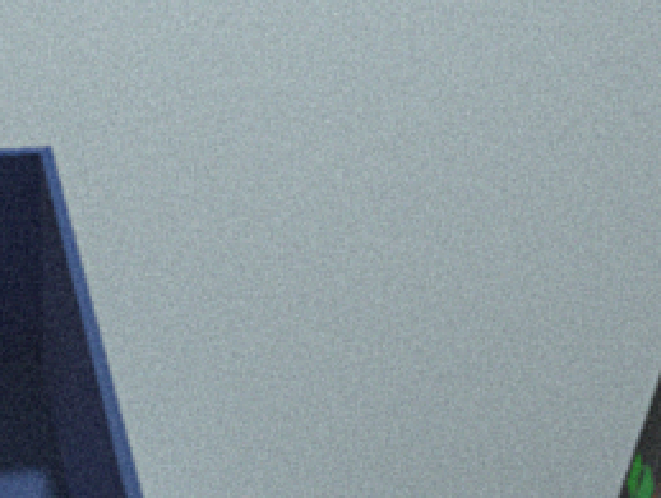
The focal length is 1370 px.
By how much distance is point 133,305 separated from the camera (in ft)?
2.292

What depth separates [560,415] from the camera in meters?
0.669

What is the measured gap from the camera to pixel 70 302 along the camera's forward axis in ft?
1.720

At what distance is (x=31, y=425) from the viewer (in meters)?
0.611
